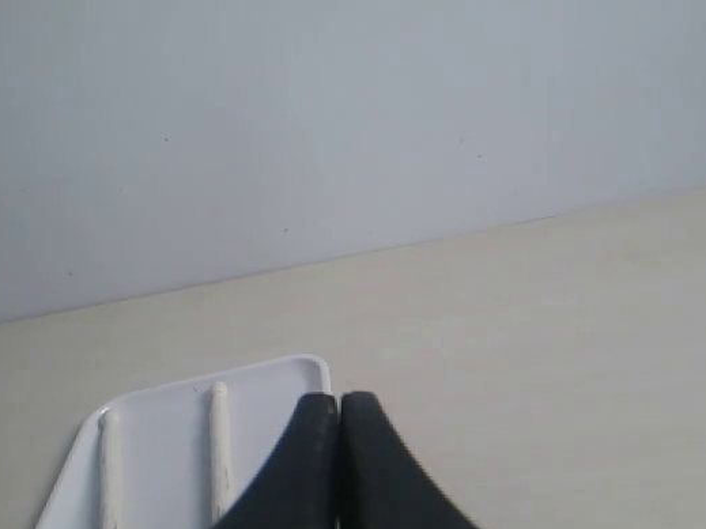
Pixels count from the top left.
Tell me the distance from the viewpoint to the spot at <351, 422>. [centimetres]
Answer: 10.3 cm
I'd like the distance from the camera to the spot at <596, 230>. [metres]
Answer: 0.632 m
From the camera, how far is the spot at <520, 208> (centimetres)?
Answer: 67.3 cm
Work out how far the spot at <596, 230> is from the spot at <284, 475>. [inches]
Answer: 23.5 in
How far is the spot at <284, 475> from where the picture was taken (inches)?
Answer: 3.4 in
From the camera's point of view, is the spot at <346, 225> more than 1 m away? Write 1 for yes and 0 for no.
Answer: 0
